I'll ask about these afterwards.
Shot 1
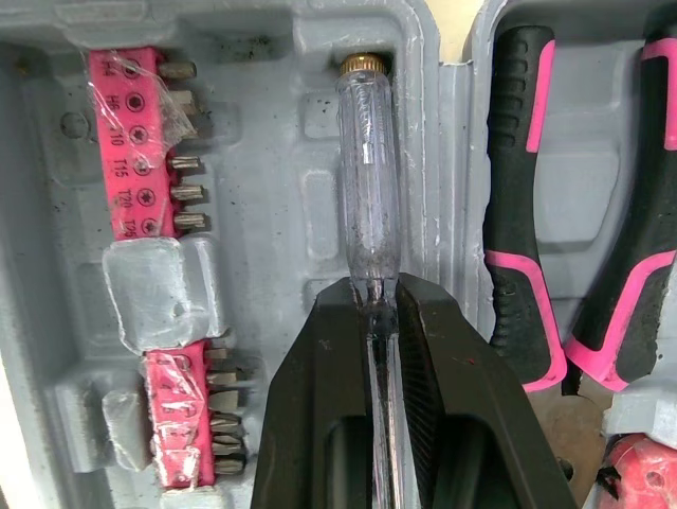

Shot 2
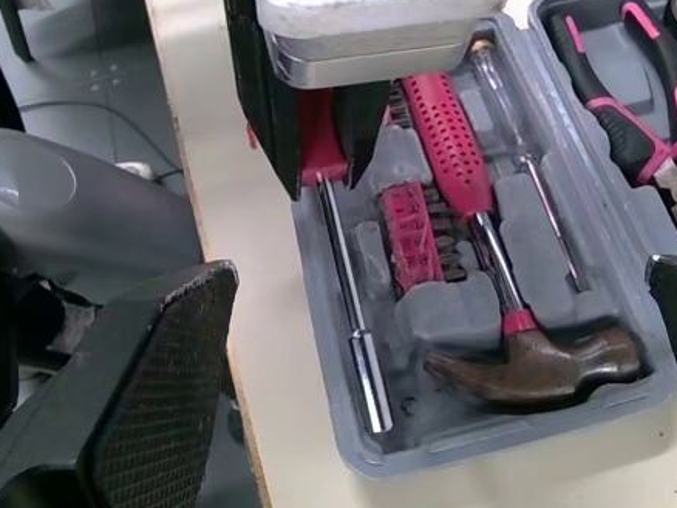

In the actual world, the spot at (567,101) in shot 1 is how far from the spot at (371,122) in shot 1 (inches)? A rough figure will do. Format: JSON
{"answer_in": 2}
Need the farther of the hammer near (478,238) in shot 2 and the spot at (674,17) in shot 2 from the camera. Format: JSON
{"answer": "spot at (674,17) in shot 2"}
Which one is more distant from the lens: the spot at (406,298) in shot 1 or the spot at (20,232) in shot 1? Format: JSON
{"answer": "spot at (20,232) in shot 1"}
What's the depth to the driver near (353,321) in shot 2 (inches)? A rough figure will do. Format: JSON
{"answer_in": 9}
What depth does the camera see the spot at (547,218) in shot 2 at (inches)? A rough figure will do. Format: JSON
{"answer_in": 9}
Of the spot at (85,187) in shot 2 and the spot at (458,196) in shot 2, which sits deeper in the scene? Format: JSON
{"answer": "spot at (85,187) in shot 2"}
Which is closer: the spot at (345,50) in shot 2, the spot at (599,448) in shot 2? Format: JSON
{"answer": "spot at (345,50) in shot 2"}
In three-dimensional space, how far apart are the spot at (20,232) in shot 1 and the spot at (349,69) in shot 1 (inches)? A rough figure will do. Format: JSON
{"answer_in": 4}
